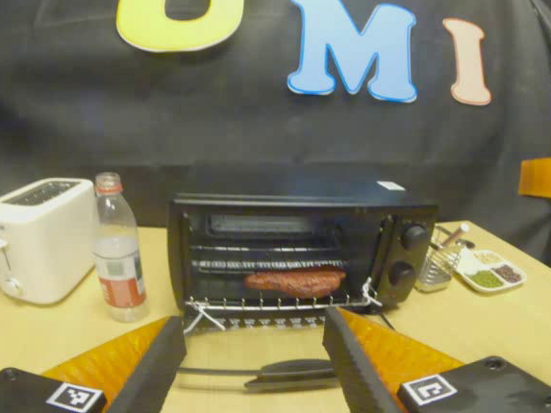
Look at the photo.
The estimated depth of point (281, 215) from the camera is 0.364 meters.
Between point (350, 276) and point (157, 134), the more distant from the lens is point (157, 134).
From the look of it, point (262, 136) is 0.693 meters from the camera.
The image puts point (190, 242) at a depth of 0.383 meters.
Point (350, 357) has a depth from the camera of 0.106 meters.
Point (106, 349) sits 0.099 meters from the camera.
